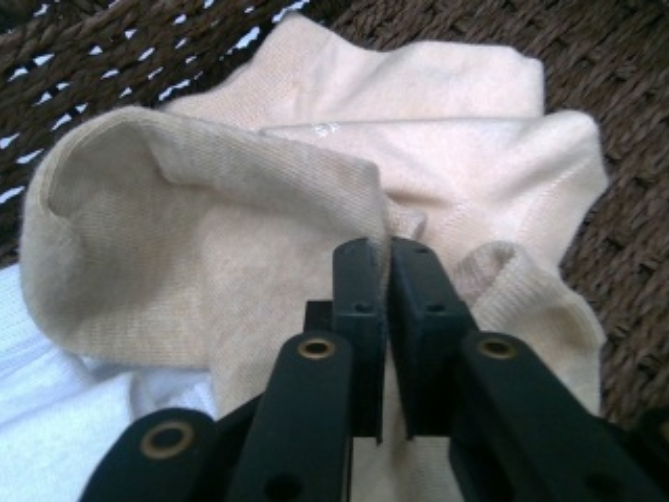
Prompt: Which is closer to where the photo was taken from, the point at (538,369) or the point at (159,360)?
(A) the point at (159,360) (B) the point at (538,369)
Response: B

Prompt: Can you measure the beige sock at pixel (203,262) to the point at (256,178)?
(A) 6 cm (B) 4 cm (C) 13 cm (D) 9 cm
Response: B

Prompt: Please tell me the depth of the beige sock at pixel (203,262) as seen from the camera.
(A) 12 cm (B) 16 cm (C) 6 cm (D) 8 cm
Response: A

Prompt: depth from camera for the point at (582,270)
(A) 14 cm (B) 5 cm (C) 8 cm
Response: A

